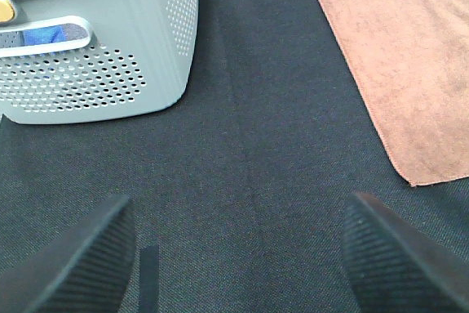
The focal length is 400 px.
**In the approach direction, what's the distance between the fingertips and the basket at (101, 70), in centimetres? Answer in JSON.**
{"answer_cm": 30}

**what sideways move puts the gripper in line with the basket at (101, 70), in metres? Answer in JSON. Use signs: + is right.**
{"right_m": -0.13}

